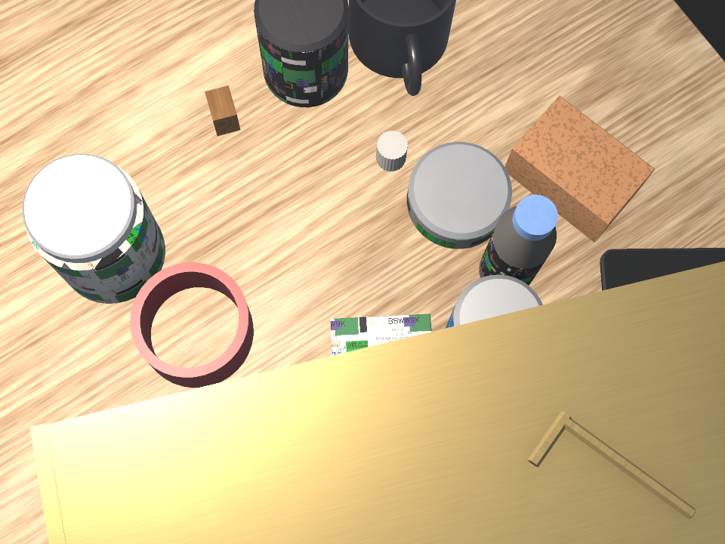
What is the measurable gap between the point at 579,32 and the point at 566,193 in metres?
0.178

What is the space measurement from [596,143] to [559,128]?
0.033 meters

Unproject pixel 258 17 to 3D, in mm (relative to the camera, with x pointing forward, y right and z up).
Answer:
(820, -80, 197)

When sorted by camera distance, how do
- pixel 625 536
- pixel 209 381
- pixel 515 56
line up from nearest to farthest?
pixel 625 536 → pixel 209 381 → pixel 515 56

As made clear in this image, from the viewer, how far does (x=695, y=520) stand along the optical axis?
20.03 inches

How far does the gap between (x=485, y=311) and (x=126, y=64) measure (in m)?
0.402

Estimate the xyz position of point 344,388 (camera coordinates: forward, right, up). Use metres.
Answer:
(0.523, -0.009, -0.058)

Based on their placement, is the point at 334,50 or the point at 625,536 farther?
the point at 334,50

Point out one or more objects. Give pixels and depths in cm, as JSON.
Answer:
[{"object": "hex key", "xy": [611, 457], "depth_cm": 51.1}]

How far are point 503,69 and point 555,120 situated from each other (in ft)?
0.303

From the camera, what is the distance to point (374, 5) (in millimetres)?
941

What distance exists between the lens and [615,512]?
509 mm

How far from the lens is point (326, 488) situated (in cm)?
51.0

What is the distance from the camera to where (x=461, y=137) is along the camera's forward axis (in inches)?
35.95

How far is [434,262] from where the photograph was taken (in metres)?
0.882

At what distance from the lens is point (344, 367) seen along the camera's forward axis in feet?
1.725

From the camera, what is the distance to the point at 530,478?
513 mm

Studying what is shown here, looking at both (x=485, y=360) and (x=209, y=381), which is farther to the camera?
(x=209, y=381)
